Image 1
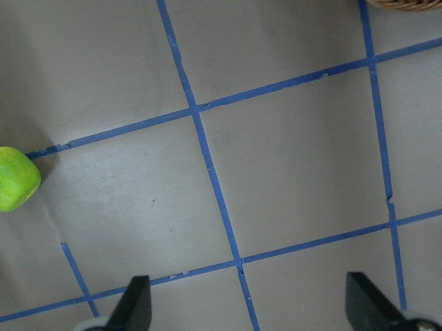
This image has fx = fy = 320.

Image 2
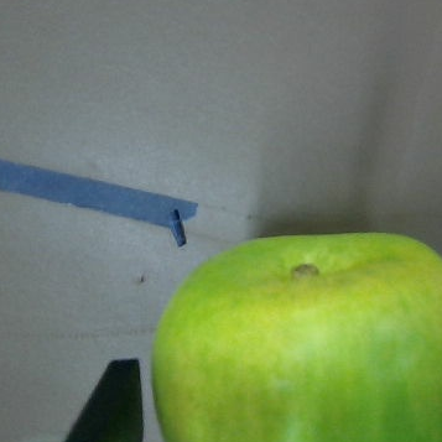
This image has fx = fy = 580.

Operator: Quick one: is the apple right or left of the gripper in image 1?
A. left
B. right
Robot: A.
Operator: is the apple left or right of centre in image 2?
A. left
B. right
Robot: B.
